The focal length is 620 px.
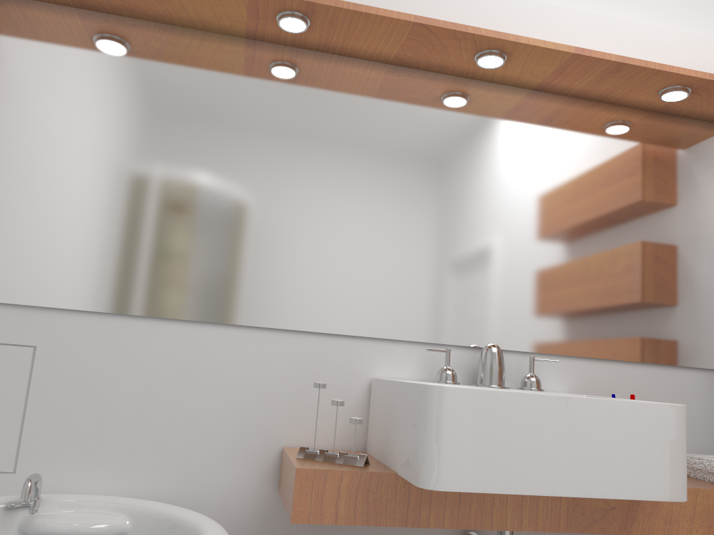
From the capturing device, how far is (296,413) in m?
1.79

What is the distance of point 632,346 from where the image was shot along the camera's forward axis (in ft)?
6.68

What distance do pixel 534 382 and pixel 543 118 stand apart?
34.9 inches

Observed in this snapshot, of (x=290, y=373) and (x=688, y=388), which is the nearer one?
(x=290, y=373)

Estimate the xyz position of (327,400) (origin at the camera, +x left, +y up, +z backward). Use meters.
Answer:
(0.09, -0.39, -1.82)

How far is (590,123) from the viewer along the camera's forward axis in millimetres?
2129

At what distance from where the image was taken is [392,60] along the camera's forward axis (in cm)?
198

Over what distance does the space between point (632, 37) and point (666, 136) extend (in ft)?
1.22

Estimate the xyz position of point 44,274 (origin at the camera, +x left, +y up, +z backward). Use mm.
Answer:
(860, -18, -1701)

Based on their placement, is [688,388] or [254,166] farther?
[688,388]

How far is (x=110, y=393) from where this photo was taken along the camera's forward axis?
170 cm

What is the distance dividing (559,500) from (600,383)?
0.58 metres

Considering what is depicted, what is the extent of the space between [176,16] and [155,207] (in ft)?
1.87

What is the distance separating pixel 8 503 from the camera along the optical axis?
1468 mm

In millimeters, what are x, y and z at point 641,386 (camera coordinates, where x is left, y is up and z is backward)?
(-934, -393, -2032)

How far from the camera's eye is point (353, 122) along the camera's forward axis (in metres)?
1.95

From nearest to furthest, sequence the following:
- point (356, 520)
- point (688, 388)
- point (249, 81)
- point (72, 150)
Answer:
point (356, 520) < point (72, 150) < point (249, 81) < point (688, 388)

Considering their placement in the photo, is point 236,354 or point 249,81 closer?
point 236,354

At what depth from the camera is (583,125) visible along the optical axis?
6.96 ft

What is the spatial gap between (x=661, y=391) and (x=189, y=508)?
1.53m

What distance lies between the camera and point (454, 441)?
1.32 meters

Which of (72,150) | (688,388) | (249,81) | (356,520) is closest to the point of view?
(356,520)

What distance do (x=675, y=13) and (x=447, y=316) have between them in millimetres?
1458
